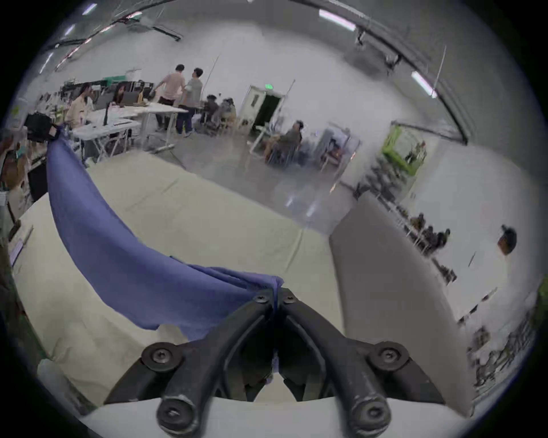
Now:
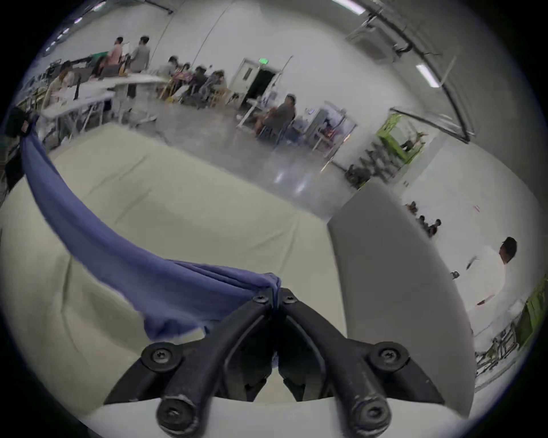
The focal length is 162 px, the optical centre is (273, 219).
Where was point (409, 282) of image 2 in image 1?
[393, 276]
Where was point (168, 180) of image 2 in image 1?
[195, 202]
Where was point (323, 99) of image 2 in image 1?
[327, 120]
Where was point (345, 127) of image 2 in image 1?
[351, 146]
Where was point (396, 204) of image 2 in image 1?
[382, 214]
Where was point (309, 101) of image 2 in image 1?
[314, 124]
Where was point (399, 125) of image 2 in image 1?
[401, 138]
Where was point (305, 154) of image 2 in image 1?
[314, 176]
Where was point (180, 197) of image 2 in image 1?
[206, 215]
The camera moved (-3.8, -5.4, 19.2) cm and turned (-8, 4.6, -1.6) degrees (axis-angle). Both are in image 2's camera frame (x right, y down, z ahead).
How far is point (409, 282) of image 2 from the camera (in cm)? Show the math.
In image 1: (393, 276)
Lens distortion: too large to triangulate
Depth by eye ≈ 44.3 cm
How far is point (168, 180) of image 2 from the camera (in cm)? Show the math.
In image 1: (195, 202)
Lens distortion: too large to triangulate
Depth by eye ≈ 66.8 cm
